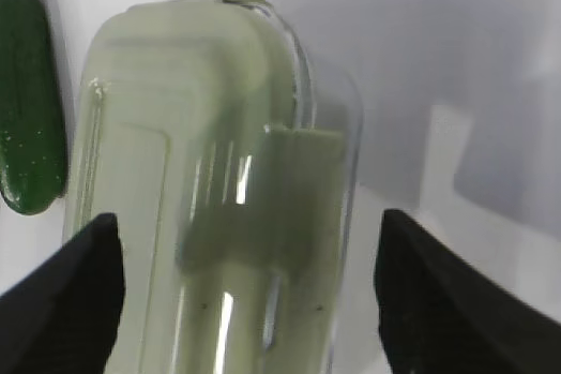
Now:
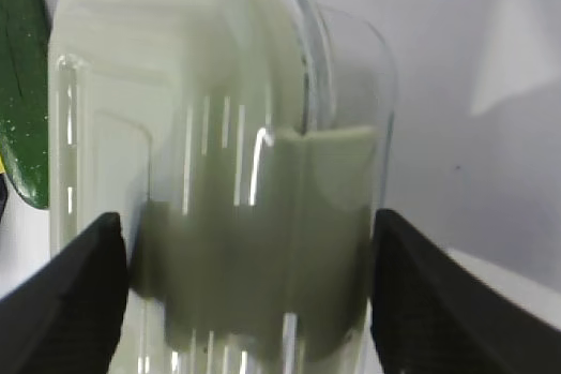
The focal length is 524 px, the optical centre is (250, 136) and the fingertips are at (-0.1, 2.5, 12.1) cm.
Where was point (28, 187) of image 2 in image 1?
[14, 191]
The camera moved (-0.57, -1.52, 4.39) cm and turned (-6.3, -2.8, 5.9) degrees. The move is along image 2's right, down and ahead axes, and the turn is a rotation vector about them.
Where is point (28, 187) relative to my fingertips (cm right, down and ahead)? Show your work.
Same point in image 1: (14, 191)
Lens distortion: small
Corrected for the turn = (14, 191) rotated by (6.3, 2.8, -5.9) degrees = (50, 155)
Disparity in y = 155 - 187 = -32 px
Pixels from centre = 155 - 136 = 19 px
Depth = (focal length · move down - pixels from centre · move ahead) / disparity = (524 · (-1.52) - 19 · 4.39) / (-32) = (-796.48 - 83.41) / (-32) = -879.89 / (-32) = 27.5 cm
Right of the camera = (x - centre x) · depth / focal length = (28 - 250) · 27.5 / 524 = -11.7 cm
Down from the camera = (y - centre y) · depth / focal length = (187 - 136) · 27.5 / 524 = 2.7 cm
From the fingertips = (right, down, depth) - fingertips = (-11.7, 2.7, 27.5) - (-0.1, 2.5, 12.1) = (-11.6, 0.2, 15.4) cm
Between the fingers? no
